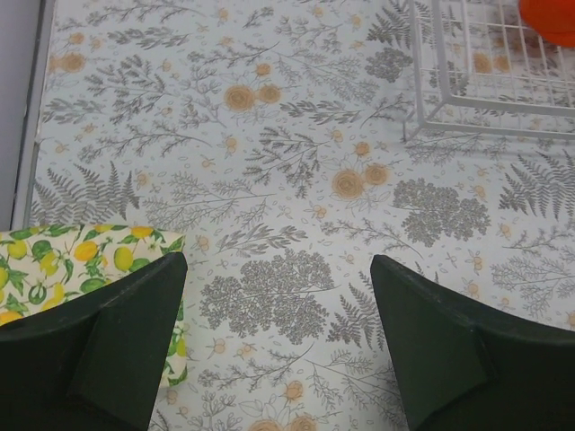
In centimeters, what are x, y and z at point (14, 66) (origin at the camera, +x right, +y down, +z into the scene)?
(-33.7, -19.3, 44.1)

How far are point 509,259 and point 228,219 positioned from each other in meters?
0.356

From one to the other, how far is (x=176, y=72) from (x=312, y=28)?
0.205m

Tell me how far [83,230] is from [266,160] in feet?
0.733

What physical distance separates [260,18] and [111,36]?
0.674 ft

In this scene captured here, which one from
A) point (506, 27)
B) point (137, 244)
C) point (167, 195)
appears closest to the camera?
point (137, 244)

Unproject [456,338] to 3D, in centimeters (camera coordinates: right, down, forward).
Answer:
(4.0, 2.7, 8.0)

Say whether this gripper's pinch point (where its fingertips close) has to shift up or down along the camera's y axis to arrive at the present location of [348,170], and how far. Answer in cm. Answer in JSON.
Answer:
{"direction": "up", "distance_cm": 8.0}

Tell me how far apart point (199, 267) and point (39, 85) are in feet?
1.036

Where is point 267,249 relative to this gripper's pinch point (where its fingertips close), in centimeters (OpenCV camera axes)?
(-1.4, 1.8, 26.7)

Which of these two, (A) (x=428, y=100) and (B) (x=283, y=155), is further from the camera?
(A) (x=428, y=100)

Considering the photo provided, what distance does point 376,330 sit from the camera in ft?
1.323

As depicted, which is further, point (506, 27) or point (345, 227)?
point (506, 27)

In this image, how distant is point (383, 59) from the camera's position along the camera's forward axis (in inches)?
19.81

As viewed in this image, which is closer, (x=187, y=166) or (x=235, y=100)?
(x=187, y=166)

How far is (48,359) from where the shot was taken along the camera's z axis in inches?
2.49

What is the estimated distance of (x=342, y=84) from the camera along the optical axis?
0.486 meters

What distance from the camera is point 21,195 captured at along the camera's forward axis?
0.409m

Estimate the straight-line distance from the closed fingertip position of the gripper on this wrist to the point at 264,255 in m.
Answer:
0.266

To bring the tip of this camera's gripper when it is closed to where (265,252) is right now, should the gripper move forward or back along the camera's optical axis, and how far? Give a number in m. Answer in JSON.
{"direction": "forward", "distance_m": 0.266}

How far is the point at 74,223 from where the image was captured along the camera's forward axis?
0.403 meters

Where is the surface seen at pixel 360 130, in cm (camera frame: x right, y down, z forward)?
(10.7, -11.8, 46.9)

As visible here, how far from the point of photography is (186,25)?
1.599ft

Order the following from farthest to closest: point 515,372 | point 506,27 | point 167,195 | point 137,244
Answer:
point 506,27 → point 167,195 → point 137,244 → point 515,372

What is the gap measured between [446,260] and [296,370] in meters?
0.224

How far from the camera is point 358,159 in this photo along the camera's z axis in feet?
1.502

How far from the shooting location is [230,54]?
1.580 feet
